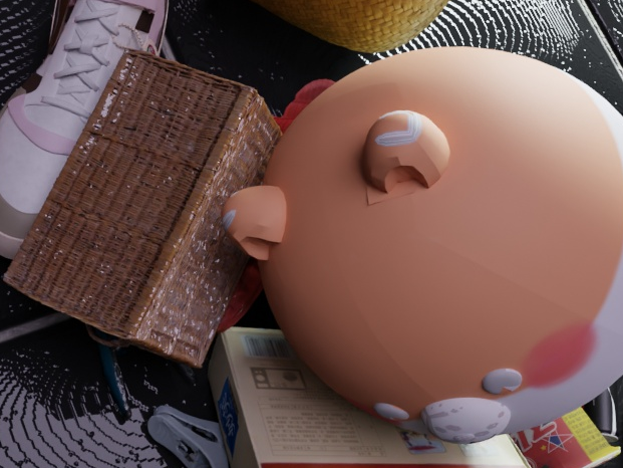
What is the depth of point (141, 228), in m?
0.598
